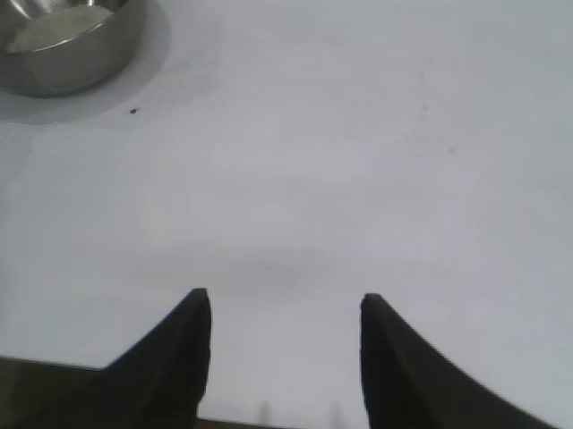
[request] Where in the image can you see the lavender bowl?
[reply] not in the image
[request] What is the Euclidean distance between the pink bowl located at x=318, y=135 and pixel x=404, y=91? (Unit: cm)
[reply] not visible
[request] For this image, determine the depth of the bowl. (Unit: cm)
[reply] 34.8 cm
